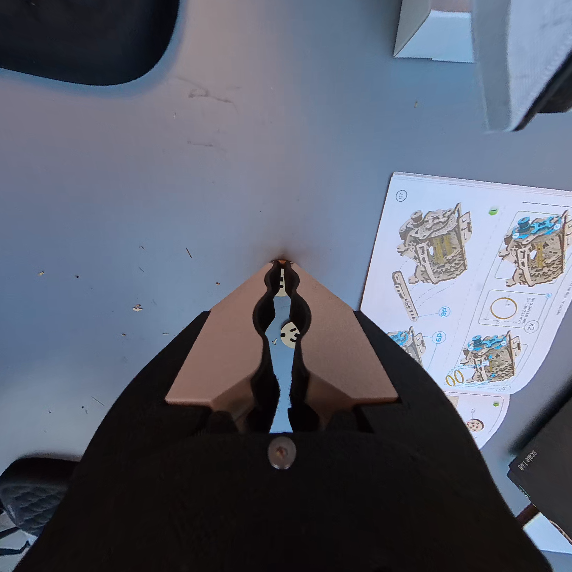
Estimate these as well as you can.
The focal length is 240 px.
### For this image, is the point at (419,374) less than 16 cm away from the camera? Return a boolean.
true

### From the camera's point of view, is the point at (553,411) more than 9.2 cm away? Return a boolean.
true

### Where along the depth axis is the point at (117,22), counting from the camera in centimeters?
10.3 cm

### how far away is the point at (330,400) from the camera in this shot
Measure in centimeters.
6.6 cm

